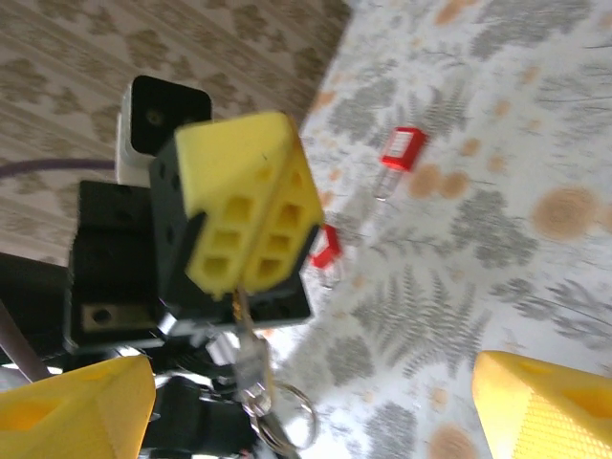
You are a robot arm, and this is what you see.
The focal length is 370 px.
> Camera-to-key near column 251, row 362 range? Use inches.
5.0
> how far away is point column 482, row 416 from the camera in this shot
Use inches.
3.6
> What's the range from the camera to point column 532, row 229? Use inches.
11.1
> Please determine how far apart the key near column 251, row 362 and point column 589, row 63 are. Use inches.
13.4
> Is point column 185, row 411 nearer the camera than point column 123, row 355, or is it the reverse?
point column 123, row 355
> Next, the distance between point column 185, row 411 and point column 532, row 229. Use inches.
15.7
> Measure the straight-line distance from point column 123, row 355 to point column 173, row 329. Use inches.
1.2
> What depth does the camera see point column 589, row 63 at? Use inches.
11.5
